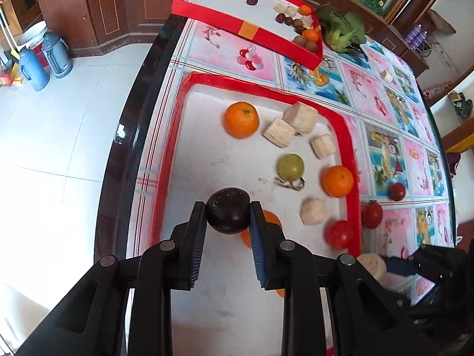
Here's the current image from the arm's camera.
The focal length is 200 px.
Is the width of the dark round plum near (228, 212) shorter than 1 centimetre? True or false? false
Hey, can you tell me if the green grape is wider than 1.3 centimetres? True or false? true
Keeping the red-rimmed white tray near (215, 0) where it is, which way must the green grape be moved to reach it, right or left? left
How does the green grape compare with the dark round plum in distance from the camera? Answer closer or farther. farther
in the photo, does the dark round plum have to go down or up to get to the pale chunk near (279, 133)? up
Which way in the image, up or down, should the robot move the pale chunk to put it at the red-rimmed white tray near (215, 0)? up
